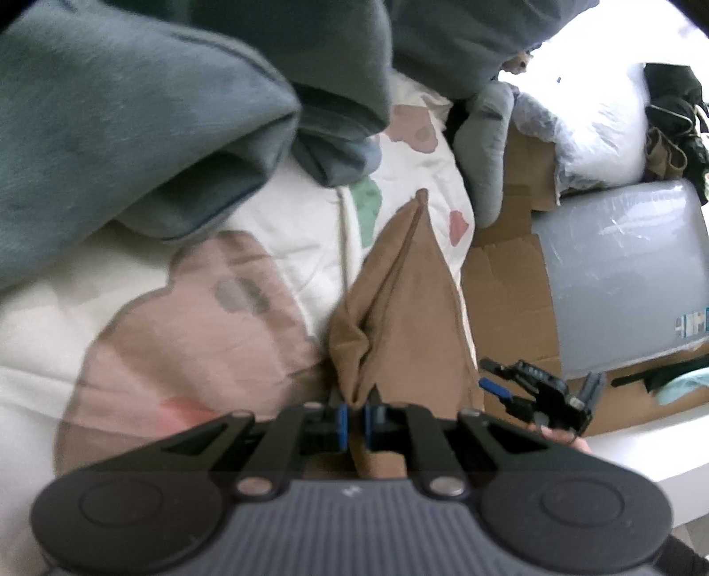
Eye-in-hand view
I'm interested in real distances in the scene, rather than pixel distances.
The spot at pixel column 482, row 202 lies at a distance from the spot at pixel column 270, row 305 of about 50cm.
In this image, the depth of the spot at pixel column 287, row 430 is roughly 8cm.
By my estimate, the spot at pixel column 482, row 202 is 52cm from the camera.
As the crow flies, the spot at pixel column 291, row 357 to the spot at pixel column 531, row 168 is 71cm.
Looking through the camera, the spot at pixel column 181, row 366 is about 10cm away.
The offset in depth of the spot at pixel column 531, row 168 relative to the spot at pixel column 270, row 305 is 45cm.
